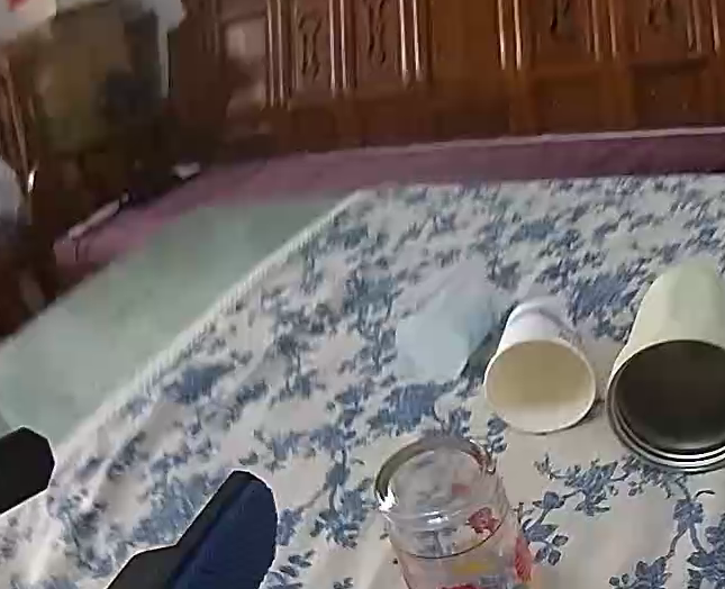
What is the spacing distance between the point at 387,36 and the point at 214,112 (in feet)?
2.20

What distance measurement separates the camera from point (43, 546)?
1.587 feet

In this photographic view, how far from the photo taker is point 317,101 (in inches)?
72.03

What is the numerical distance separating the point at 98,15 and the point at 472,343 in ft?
6.50

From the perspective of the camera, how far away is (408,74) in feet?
5.42

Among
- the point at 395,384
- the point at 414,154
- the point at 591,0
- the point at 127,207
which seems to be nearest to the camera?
the point at 395,384

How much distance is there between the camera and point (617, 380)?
364mm

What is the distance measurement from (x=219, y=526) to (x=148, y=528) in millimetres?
415

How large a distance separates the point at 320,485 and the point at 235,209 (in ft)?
2.46

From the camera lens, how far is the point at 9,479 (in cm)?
17.2

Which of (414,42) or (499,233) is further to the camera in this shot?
(414,42)

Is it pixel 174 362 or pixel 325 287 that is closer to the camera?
pixel 174 362

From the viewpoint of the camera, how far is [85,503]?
514 millimetres

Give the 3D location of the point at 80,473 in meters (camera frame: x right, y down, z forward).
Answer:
(-0.256, 0.152, 0.562)

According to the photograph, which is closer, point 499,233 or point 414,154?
point 499,233

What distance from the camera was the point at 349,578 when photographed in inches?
15.06

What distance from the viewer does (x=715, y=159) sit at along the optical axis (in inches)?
42.88

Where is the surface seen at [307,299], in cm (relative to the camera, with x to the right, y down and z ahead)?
(-5.9, 0.5, 73.9)

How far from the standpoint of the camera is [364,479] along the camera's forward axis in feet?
1.50

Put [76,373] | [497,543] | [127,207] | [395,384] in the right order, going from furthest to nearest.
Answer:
[127,207], [76,373], [395,384], [497,543]

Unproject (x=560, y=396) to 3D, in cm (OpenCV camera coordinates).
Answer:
(12.8, 6.7, 43.6)

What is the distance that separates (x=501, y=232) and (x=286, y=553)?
459 mm

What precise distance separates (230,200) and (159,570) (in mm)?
1606
